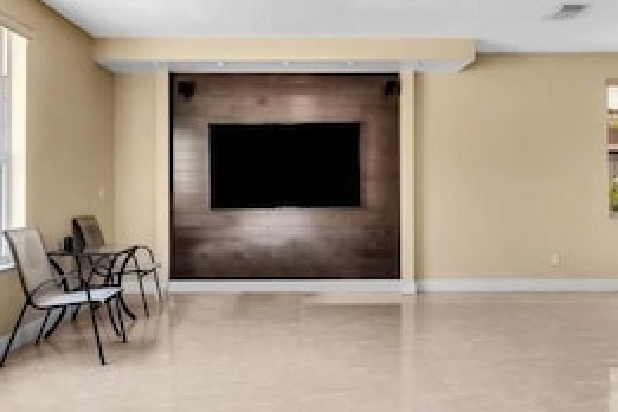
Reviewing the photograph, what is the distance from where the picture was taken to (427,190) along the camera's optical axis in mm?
7329

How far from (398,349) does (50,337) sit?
2.71 meters

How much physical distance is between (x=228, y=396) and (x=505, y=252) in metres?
4.67

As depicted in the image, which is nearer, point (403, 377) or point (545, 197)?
point (403, 377)

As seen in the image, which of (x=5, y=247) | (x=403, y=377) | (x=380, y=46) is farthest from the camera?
(x=380, y=46)

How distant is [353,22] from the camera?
19.2 feet

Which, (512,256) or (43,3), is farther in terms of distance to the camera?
(512,256)

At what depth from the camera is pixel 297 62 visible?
672cm

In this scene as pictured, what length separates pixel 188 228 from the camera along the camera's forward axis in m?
7.33

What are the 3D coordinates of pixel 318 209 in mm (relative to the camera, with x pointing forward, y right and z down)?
(7340, 111, 42)

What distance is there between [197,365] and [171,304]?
7.93 feet

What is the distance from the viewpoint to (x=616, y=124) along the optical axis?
740 cm

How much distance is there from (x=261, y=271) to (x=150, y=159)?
1.79m

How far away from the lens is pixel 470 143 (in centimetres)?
732

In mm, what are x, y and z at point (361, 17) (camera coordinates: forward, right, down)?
(5692, 466, -1676)

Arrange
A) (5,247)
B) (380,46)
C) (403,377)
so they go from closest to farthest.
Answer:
1. (403,377)
2. (5,247)
3. (380,46)

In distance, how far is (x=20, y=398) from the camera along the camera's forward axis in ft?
11.6

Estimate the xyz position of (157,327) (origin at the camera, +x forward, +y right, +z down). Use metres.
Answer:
(5.38, -1.27, 1.03)

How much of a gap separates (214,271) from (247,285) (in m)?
0.42

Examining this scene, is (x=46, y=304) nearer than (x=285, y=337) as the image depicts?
Yes

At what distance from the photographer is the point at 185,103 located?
7.29m

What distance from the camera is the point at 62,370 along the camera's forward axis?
4107 millimetres

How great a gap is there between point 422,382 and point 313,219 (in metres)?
3.69
